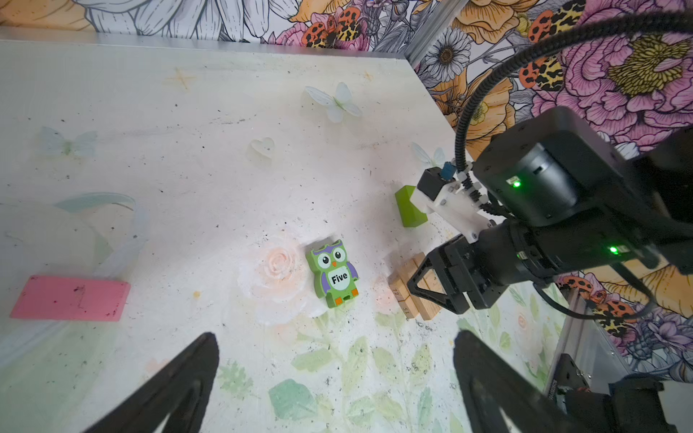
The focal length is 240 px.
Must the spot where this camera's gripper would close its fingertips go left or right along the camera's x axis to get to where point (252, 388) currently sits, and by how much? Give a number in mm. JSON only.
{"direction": "left", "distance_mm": 81}

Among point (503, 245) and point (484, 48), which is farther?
point (484, 48)

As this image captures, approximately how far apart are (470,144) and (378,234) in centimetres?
49.2

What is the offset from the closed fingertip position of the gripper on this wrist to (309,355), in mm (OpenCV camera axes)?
(-30, 100, 173)

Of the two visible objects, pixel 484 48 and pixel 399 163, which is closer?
pixel 399 163

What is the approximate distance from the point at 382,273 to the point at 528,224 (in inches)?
7.48

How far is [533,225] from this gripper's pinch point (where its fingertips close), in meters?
0.19

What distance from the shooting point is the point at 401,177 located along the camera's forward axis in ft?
1.52

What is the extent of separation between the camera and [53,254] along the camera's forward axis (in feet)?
0.68

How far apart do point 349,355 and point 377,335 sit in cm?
4.7

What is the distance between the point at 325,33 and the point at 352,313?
51.5cm

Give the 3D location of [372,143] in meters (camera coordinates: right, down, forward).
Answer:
(0.066, -0.116, 0.463)

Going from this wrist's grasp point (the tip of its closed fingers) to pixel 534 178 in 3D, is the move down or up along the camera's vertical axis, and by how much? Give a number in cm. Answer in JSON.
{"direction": "up", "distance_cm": 7.1}

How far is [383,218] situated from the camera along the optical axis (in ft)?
1.31

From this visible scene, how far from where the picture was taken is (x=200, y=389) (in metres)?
0.08

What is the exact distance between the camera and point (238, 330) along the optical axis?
246 millimetres

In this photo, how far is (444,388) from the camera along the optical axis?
0.33m

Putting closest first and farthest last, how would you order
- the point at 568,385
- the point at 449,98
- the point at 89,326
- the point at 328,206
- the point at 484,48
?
the point at 89,326
the point at 328,206
the point at 568,385
the point at 484,48
the point at 449,98

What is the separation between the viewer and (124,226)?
23.7 cm

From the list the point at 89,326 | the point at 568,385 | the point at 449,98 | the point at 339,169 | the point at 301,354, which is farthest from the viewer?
the point at 449,98

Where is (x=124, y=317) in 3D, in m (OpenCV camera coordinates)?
(-0.186, 0.090, 0.212)

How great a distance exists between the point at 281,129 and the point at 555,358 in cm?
63.7

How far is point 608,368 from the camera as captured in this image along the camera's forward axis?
0.53 metres

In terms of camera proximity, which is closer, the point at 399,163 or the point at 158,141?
the point at 158,141

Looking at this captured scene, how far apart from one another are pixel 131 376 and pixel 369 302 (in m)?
0.25

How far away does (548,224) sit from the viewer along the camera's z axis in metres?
0.19

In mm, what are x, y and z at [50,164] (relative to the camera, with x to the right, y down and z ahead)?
(-271, -38, 230)
